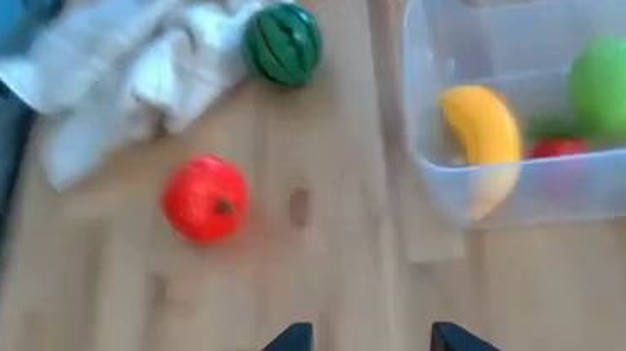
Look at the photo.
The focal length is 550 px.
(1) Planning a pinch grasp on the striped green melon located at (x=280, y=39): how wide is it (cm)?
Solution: Best guess: 6.0 cm.
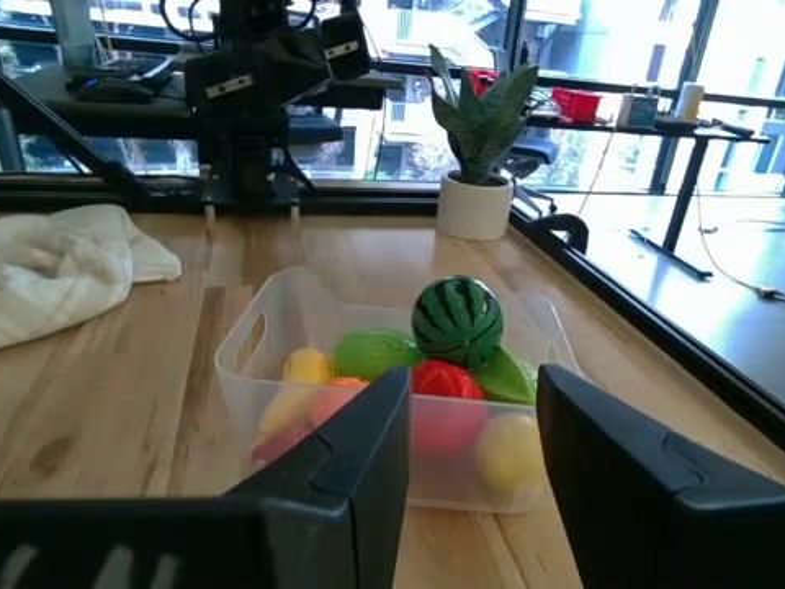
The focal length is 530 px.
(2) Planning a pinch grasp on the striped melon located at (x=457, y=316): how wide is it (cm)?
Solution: Best guess: 5.9 cm.
